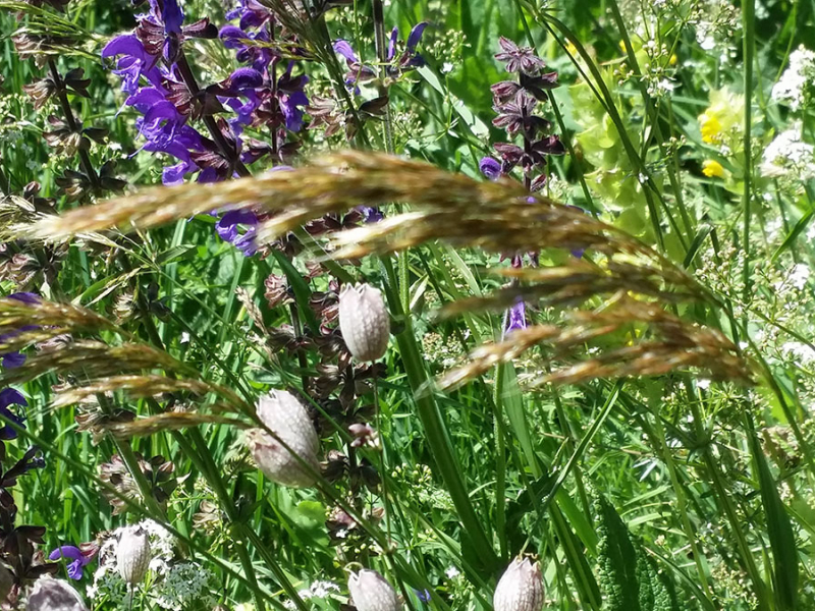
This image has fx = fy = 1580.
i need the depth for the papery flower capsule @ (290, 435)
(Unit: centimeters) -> 27.2 centimeters
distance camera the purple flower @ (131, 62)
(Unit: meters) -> 0.330 meters
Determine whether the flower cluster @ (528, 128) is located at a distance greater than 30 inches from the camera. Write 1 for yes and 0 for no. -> 0
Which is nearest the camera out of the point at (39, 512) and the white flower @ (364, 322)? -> the white flower @ (364, 322)
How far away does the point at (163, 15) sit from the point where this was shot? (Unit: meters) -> 0.310 meters
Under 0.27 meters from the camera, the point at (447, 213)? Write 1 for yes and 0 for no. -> 1
